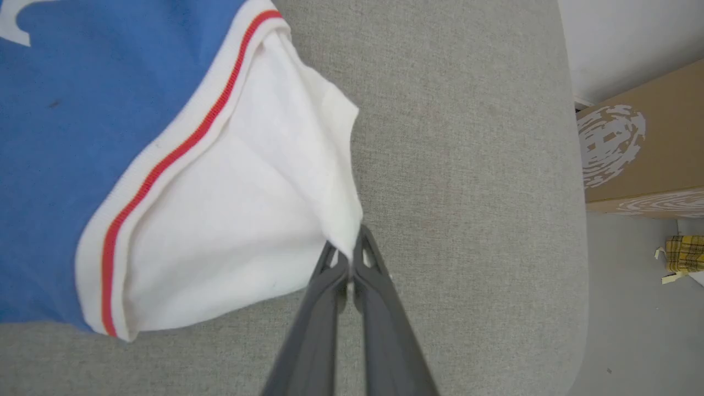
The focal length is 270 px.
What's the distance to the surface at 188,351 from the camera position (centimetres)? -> 12.8 centimetres.
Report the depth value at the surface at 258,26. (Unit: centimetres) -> 11.9 centimetres.
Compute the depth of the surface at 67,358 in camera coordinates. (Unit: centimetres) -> 11.4 centimetres.
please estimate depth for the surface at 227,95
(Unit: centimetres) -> 12.5 centimetres.
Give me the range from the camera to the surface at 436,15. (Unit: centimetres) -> 20.7 centimetres.
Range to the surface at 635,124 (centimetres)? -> 55.7 centimetres.
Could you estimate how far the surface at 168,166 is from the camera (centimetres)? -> 12.2 centimetres.
